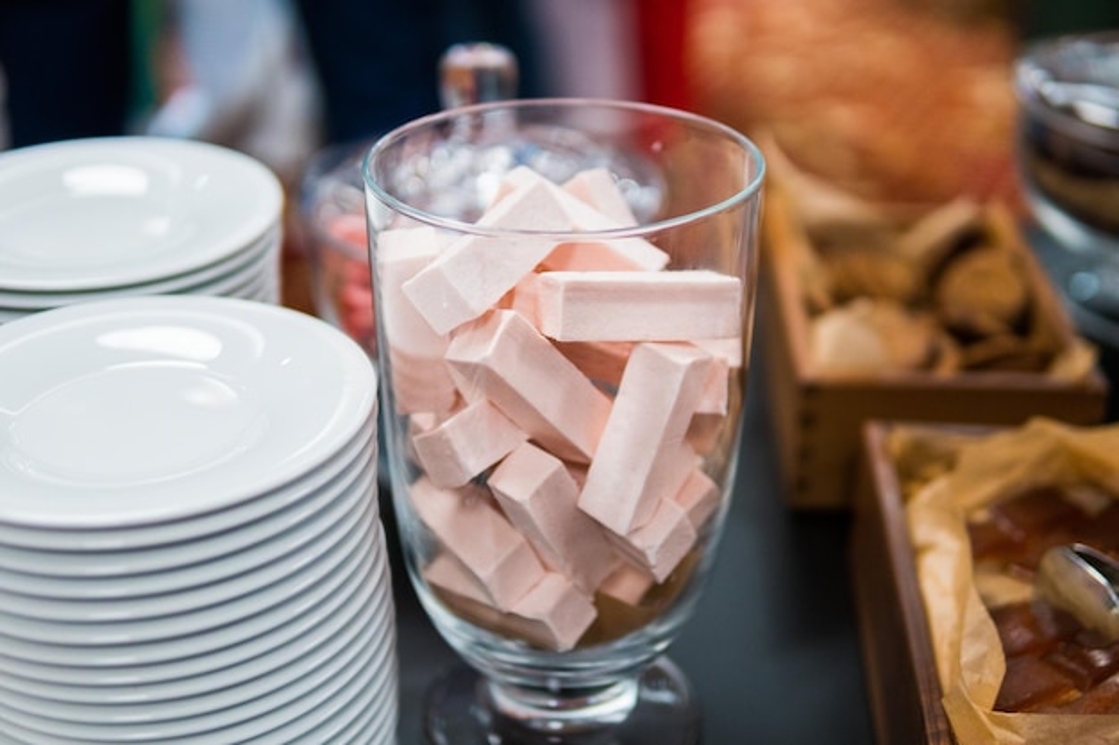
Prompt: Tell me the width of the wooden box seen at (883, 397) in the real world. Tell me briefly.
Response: Edge to edge, the wooden box seen at (883, 397) spans 18.2 cm.

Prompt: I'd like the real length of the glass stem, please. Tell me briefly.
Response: Tip to tip, the glass stem measures about 6.3 cm.

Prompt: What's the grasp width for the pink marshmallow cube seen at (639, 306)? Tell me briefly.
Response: The physical width of the pink marshmallow cube seen at (639, 306) comes out to 2.7 cm.

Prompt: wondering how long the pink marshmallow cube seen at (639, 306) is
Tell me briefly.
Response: The longest side of the pink marshmallow cube seen at (639, 306) is approximately 7.9 cm.

